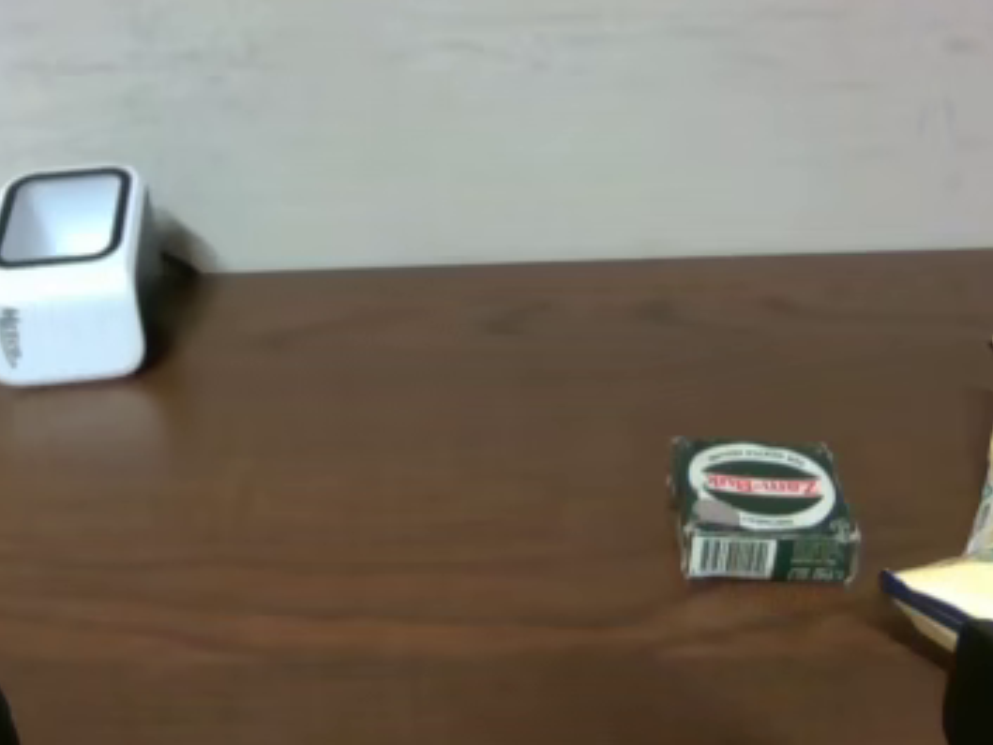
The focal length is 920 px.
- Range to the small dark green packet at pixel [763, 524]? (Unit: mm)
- About 339 mm.
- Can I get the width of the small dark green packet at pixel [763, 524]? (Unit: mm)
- About 63 mm.
